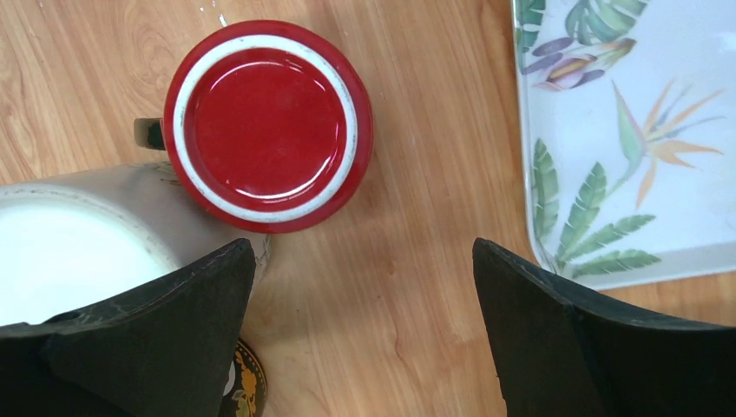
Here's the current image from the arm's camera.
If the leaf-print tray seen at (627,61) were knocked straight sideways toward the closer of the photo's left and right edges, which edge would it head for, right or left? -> right
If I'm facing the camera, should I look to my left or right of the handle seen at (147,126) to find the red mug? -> left
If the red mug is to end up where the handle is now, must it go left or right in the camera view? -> left
